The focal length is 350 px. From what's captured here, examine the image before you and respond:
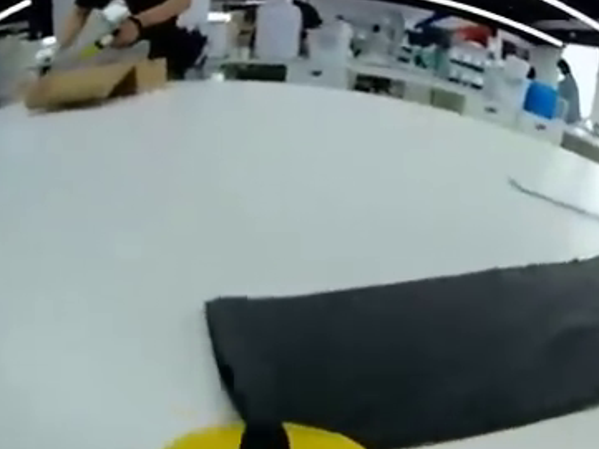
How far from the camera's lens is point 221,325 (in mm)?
163

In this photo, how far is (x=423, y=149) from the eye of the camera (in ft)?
1.626

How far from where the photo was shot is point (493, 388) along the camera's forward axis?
0.142 m

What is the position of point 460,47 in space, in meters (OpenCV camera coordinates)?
(2.717, -3.032, 4.922)

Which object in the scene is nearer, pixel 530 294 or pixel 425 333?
pixel 425 333

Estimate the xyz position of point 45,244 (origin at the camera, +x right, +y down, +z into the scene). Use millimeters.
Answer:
(-189, 8, 215)

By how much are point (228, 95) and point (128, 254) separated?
0.645 meters

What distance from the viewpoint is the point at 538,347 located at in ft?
0.543

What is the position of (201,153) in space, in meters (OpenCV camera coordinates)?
(-0.111, -0.085, 0.392)

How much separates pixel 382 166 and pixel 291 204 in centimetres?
16.0

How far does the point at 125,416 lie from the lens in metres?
0.115

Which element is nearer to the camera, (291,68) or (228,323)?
(228,323)

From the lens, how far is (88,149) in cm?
41.3

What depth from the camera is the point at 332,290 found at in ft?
0.651

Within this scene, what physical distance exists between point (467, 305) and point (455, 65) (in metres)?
5.756

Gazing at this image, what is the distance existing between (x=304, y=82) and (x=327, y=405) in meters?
2.271

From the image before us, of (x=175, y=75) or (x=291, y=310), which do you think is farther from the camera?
(x=175, y=75)

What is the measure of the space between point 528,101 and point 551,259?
8.231 ft

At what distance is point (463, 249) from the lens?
256 mm

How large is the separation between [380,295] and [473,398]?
0.264 feet

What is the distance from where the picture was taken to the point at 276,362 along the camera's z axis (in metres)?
0.147

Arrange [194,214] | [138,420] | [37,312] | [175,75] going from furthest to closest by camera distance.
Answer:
[175,75] > [194,214] > [37,312] > [138,420]

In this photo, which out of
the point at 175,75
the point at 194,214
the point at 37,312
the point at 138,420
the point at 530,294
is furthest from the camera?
the point at 175,75
